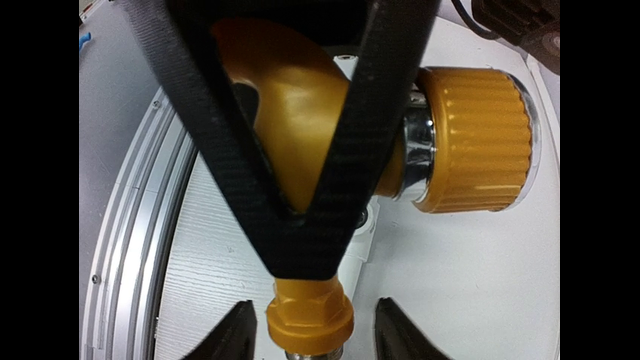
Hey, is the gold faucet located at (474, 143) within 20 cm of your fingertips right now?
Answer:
Yes.
